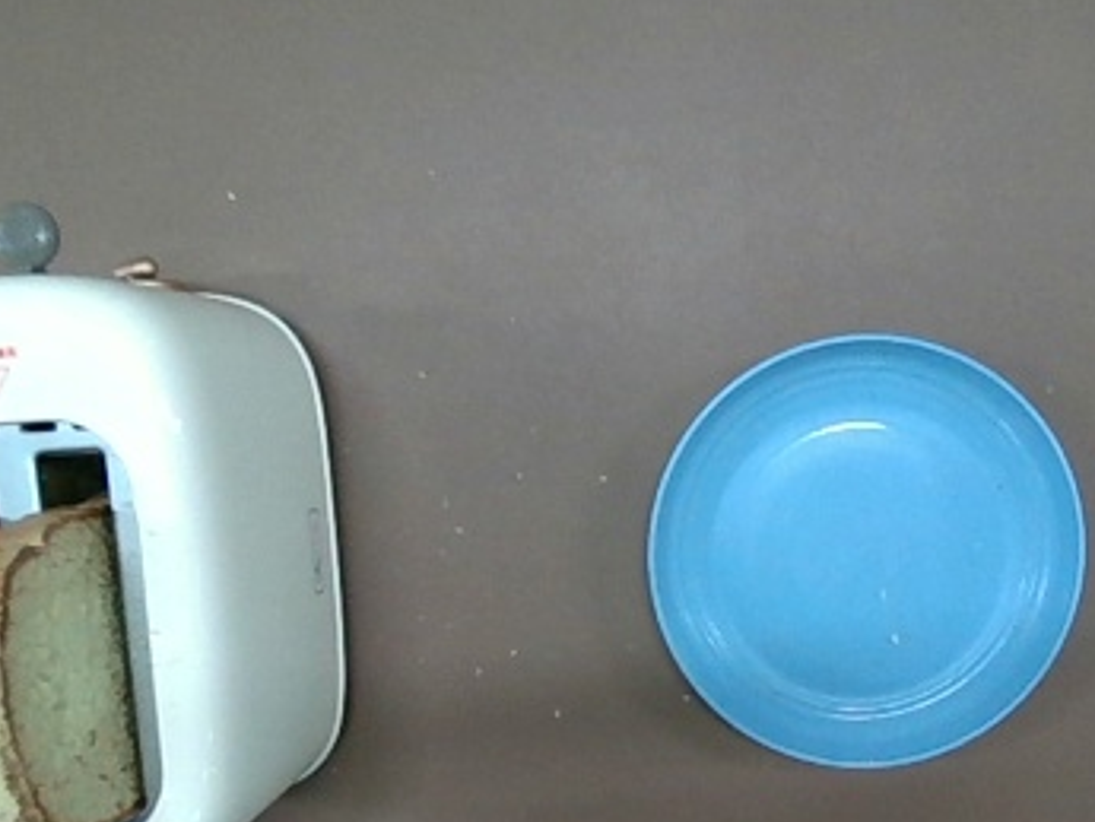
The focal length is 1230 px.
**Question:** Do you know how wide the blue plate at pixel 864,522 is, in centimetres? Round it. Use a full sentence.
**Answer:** Measured across, the blue plate at pixel 864,522 comes to 20 cm.

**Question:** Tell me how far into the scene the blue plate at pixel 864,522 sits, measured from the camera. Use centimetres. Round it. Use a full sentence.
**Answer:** Looking through the camera, the blue plate at pixel 864,522 is about 57 cm away.

